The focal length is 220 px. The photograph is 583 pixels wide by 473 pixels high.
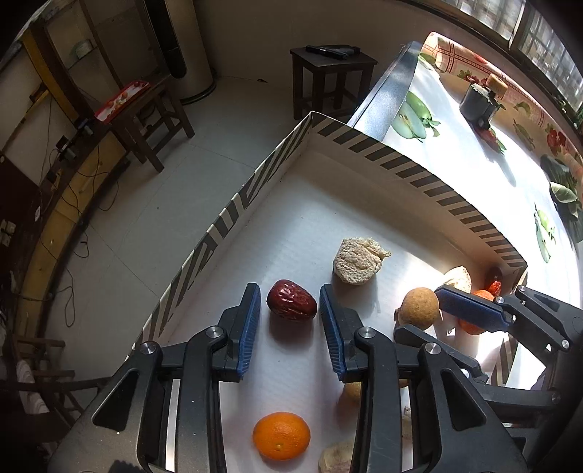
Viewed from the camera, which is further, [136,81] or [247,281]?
[136,81]

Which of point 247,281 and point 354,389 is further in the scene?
point 247,281

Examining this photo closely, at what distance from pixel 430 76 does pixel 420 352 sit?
408mm

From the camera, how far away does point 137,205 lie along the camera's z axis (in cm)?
104.5

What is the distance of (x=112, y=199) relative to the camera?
1064 millimetres

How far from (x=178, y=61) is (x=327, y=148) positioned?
1614 mm

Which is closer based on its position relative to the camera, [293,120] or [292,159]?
[292,159]

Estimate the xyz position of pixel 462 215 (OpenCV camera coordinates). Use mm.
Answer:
(128, -17, 128)

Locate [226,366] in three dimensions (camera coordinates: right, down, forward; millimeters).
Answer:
(-21, 44, 65)

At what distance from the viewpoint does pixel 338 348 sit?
2.91 inches

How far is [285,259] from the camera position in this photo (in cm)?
13.8

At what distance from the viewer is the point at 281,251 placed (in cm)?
13.9

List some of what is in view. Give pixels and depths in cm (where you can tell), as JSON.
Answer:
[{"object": "white tray", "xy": [419, 167], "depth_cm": 12.7}, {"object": "dark wooden stool", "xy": [319, 87], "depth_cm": 84.9}, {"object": "orange", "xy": [281, 434]}, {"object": "red date", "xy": [291, 300], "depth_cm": 11.1}, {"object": "pale floor", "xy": [145, 225], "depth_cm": 100.0}]

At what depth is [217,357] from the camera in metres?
0.069

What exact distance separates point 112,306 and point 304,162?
120.7cm

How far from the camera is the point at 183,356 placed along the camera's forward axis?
0.218 feet

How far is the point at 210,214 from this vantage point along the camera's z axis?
1019 mm

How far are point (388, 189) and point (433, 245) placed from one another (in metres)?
0.055
